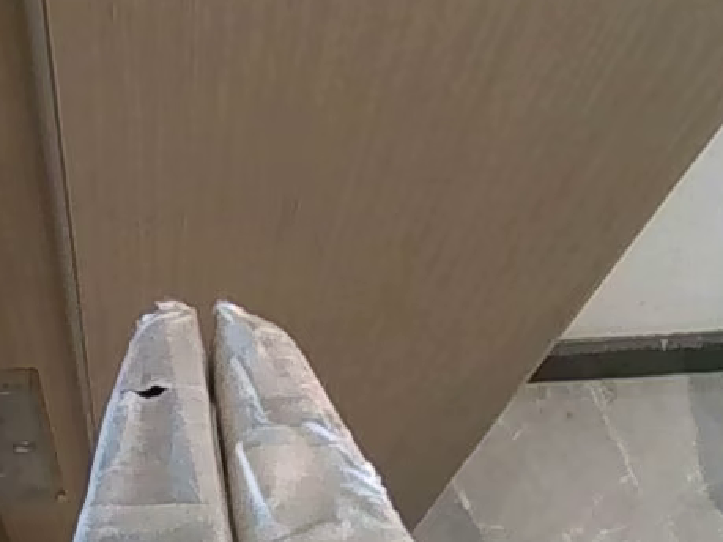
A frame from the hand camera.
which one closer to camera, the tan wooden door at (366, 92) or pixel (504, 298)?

The tan wooden door at (366, 92)

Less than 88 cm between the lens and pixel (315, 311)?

Yes

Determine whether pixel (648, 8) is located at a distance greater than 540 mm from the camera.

No

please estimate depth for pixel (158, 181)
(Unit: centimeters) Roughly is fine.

28 cm

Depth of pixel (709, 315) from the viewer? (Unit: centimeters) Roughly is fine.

81 cm

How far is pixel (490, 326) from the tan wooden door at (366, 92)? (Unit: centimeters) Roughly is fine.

15 cm

